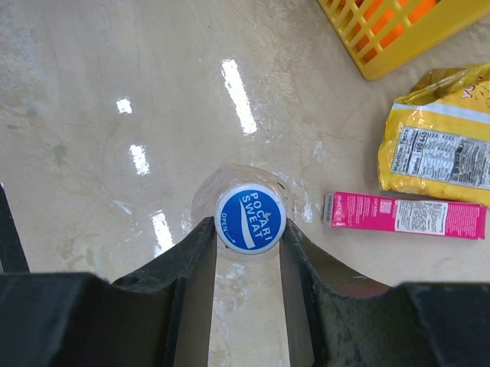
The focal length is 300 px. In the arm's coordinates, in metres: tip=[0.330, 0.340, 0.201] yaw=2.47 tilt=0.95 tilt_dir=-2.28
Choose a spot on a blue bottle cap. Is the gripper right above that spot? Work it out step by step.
Blue bottle cap: at (250, 212)
Spot straight below the gripper: (248, 224)
Error right in the image ≈ -0.001 m
Error up in the image ≈ 0.006 m
Image right, in the arm's axes = (cos(yaw), sin(yaw)) = (cos(2.47), sin(2.47)) = (-0.783, 0.622)
Image up, in the arm's axes = (-sin(yaw), cos(yaw)) = (-0.622, -0.783)
Move = error right × image right + error up × image up = -0.001 × (-0.783, 0.622) + 0.006 × (-0.622, -0.783) = (-0.003, -0.005) m
Goal = tip + move = (0.330, 0.340) + (-0.003, -0.005) = (0.327, 0.335) m
Length of the move = √((-0.003)² + (-0.005)²) = 0.006 m
Lined up (within 0.02 m)? 0.006 < 0.02, so yes
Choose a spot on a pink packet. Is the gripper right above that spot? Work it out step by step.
Pink packet: at (347, 209)
Spot straight below the gripper: (248, 224)
Error right in the image ≈ 0.108 m
Error up in the image ≈ 0.008 m
Image right, in the arm's axes = (cos(yaw), sin(yaw)) = (cos(2.47), sin(2.47)) = (-0.783, 0.622)
Image up, in the arm's axes = (-sin(yaw), cos(yaw)) = (-0.622, -0.783)
Move = error right × image right + error up × image up = 0.108 × (-0.783, 0.622) + 0.008 × (-0.622, -0.783) = (-0.090, 0.061) m
Goal = tip + move = (0.330, 0.340) + (-0.090, 0.061) = (0.240, 0.401) m
Length of the move = √((-0.090)² + 0.061²) = 0.109 m
Lined up (within 0.02 m)? 0.109 ≥ 0.02, so no
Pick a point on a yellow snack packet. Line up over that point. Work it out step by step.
Yellow snack packet: at (434, 149)
Spot straight below the gripper: (248, 224)
Error right in the image ≈ 0.199 m
Error up in the image ≈ 0.070 m
Image right, in the arm's axes = (cos(yaw), sin(yaw)) = (cos(2.47), sin(2.47)) = (-0.783, 0.622)
Image up, in the arm's axes = (-sin(yaw), cos(yaw)) = (-0.622, -0.783)
Move = error right × image right + error up × image up = 0.199 × (-0.783, 0.622) + 0.070 × (-0.622, -0.783) = (-0.199, 0.069) m
Goal = tip + move = (0.330, 0.340) + (-0.199, 0.069) = (0.131, 0.409) m
Length of the move = √((-0.199)² + 0.069²) = 0.211 m
Lined up before the move (within 0.02 m)? 0.211 ≥ 0.02, so no
